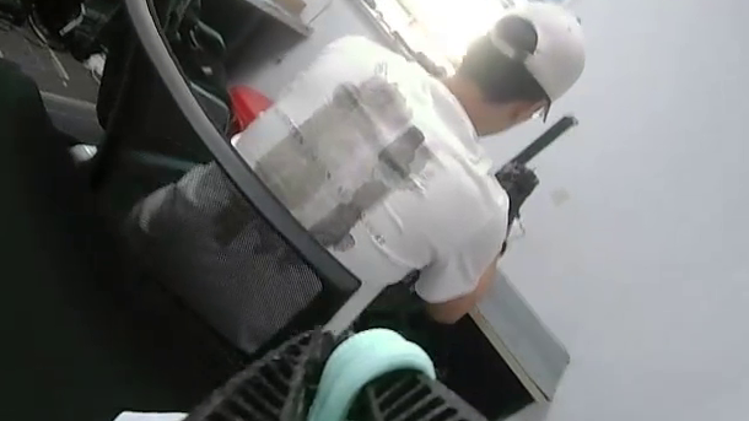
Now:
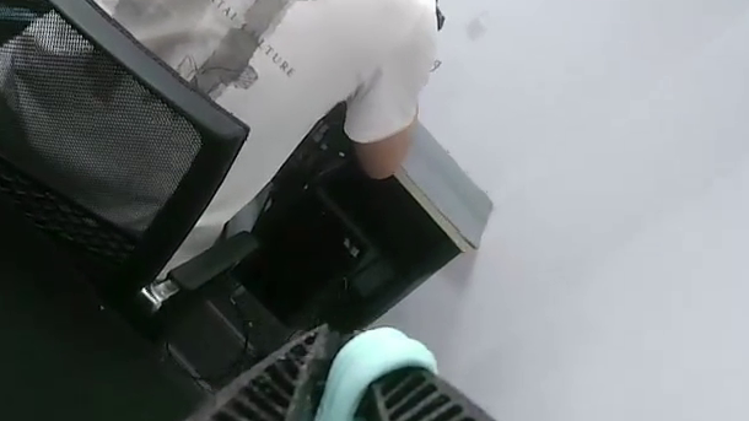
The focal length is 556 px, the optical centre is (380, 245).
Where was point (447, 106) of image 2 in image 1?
[528, 260]
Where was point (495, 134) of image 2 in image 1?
[574, 291]
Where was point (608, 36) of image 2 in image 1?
[689, 211]
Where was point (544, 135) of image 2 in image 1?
[624, 297]
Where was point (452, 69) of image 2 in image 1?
[536, 230]
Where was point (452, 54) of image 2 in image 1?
[537, 217]
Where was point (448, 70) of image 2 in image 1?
[532, 231]
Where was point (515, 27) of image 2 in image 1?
[597, 196]
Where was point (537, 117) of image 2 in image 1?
[617, 279]
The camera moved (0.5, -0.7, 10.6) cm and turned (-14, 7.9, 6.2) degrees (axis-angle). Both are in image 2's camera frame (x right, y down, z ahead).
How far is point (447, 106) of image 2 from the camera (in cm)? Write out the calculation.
Match in image 1: (528, 260)
Lens distortion: small
Corrected for the turn = (528, 260) rotated by (14, -7.9, -6.2) degrees = (444, 112)
Disparity in y = 112 - 106 = 6 px, too small to triangulate
Estimated depth ≈ 187.1 cm
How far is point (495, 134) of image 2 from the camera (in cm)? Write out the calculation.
Match in image 1: (574, 291)
Lens distortion: small
Corrected for the turn = (574, 291) rotated by (14, -7.9, -6.2) degrees = (490, 138)
Disparity in x = 490 - 495 = -5 px, too small to triangulate
Estimated depth ≈ 183.9 cm
